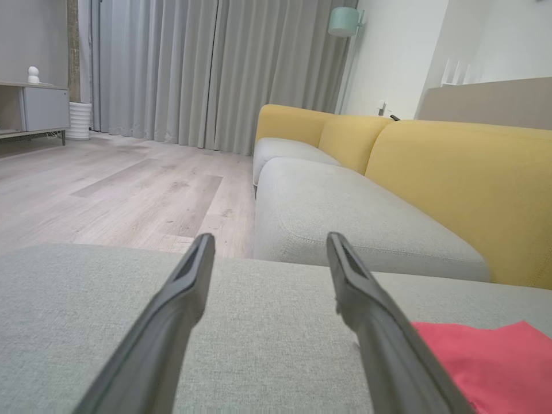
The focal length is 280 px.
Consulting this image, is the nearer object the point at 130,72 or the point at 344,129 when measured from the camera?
the point at 344,129

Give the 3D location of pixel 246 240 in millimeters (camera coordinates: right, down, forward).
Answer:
(-136, 155, 1308)

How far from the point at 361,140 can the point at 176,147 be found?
7.677ft

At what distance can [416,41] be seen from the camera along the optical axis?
1892 mm

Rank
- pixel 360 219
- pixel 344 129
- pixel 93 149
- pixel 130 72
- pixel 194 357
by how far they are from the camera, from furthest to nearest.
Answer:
pixel 130 72 > pixel 93 149 > pixel 344 129 > pixel 360 219 > pixel 194 357

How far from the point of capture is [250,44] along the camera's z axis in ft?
10.773

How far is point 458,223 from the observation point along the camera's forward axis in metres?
0.881

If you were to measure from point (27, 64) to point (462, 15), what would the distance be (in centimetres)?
323.5

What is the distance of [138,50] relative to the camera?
125.76 inches

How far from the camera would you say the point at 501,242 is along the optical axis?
72.7cm

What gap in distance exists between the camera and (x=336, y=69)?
3.459 meters

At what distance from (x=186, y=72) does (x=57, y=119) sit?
60.94 inches

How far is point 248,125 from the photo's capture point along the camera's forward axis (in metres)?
3.552

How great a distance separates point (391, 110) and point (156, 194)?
175.3cm

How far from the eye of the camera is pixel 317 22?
10.759 ft

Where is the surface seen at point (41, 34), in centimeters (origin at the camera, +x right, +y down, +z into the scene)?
(-206.8, -153.3, 237.8)

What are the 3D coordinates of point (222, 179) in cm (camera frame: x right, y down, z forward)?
(-43.7, -22.2, 228.3)

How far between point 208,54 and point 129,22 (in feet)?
3.034

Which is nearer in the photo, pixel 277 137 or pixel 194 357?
pixel 194 357

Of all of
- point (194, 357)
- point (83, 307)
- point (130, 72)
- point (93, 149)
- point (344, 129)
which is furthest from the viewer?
point (130, 72)

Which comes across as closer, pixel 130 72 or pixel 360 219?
pixel 360 219

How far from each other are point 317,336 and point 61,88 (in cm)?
290.8

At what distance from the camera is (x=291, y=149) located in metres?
2.055
